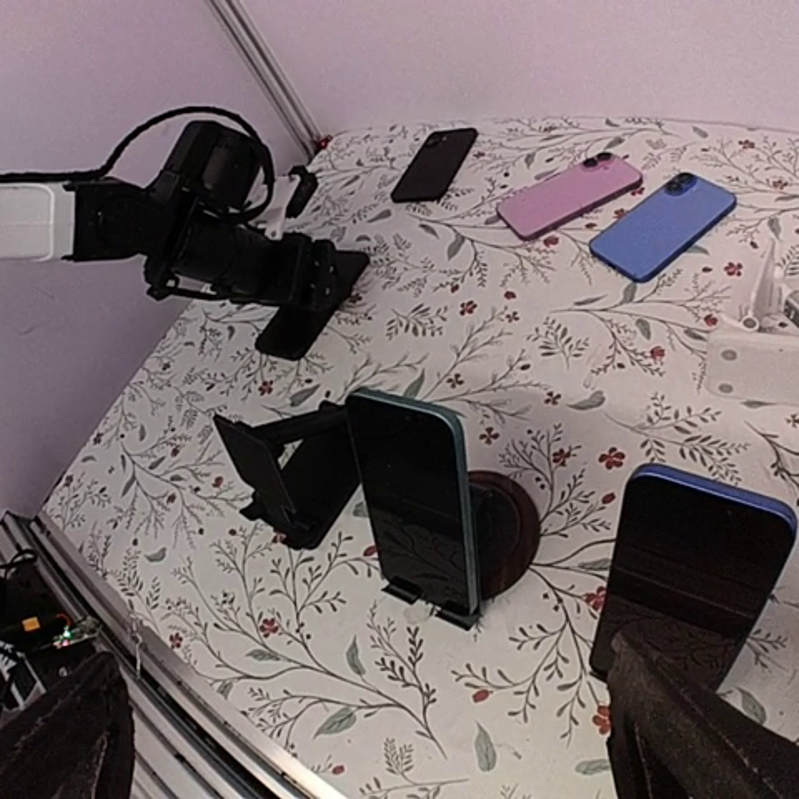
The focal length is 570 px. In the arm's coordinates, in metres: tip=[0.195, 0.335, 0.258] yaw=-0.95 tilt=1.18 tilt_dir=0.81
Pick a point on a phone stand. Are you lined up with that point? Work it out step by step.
Phone stand: at (302, 495)
Spot straight below the gripper: (561, 742)
Error right in the image ≈ -0.149 m
Error up in the image ≈ 0.187 m
Image right, in the arm's axes = (cos(yaw), sin(yaw)) = (cos(-0.95), sin(-0.95)) = (0.582, -0.813)
Image up, in the arm's axes = (-sin(yaw), cos(yaw)) = (0.813, 0.582)
Move = error right × image right + error up × image up = -0.149 × (0.582, -0.813) + 0.187 × (0.813, 0.582) = (0.065, 0.230) m
Goal = tip + move = (0.195, 0.335) + (0.065, 0.230) = (0.260, 0.565) m
Distance to move = √(0.065² + 0.230²) = 0.239 m
Lined up (within 0.02 m)? 0.239 ≥ 0.02, so no
